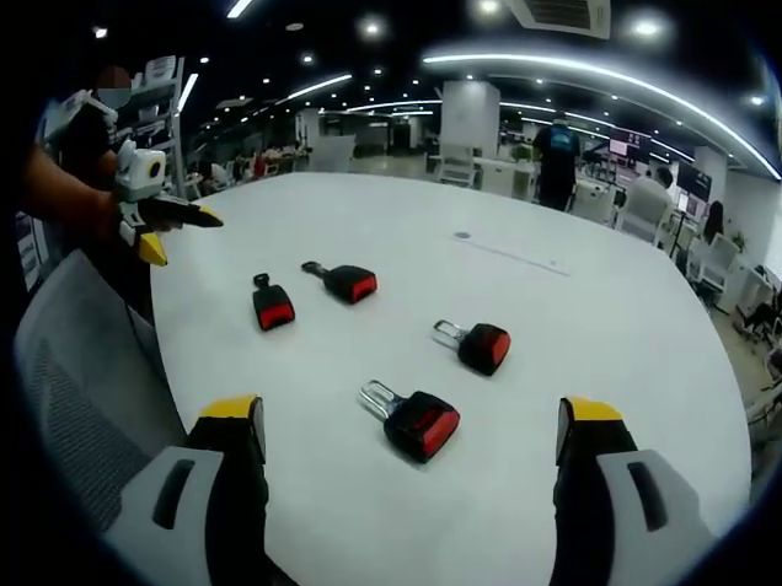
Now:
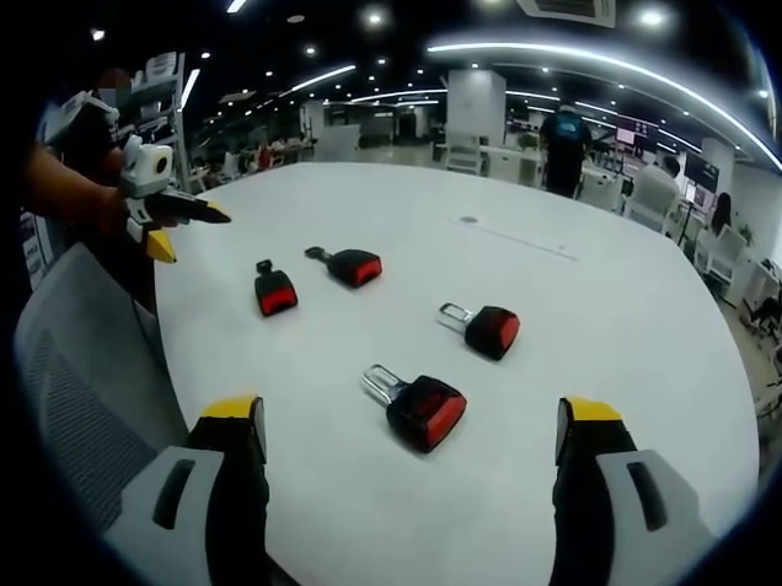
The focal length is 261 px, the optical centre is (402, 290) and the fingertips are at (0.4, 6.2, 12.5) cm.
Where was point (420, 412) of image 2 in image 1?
[416, 426]
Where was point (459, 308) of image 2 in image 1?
[452, 326]
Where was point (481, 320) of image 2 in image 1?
[474, 336]
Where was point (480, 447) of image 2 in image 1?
[473, 459]
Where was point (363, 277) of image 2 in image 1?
[359, 293]
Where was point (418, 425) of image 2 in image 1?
[414, 438]
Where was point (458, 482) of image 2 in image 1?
[452, 491]
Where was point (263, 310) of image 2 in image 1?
[261, 324]
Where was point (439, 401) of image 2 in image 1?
[434, 415]
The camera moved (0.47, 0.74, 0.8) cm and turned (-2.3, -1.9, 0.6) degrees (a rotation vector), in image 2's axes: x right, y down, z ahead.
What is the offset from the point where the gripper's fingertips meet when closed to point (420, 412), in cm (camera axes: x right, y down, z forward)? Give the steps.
Match in image 1: (416, 426)
Lens distortion: small
Corrected for the turn = (416, 426) rotated by (2.3, 1.9, -0.6) degrees = (426, 413)
Parallax in x = 426 − 420 = 6 px, too small to triangulate
Depth by eye ≈ 17.2 cm
Right of the camera ≈ 1.3 cm
Down from the camera ≈ 8.7 cm
Offset = (right, down, depth) − fingertips = (1.3, 8.7, 17.2) − (0.4, 6.2, 12.5) = (0.9, 2.5, 4.7) cm
Would the fingertips close on that exact spot? no
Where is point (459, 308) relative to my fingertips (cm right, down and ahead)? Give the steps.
Match in image 1: (452, 326)
Lens distortion: small
Corrected for the turn = (452, 326) rotated by (2.3, 1.9, -0.6) degrees = (461, 315)
Parallax in y = 315 − 308 = 7 px, too small to triangulate
Depth by eye ≈ 31.0 cm
Right of the camera ≈ 6.9 cm
Down from the camera ≈ 2.3 cm
Offset = (right, down, depth) − fingertips = (6.9, 2.3, 31.0) − (0.4, 6.2, 12.5) = (6.5, -3.9, 18.5) cm
Would the fingertips close on that exact spot? no
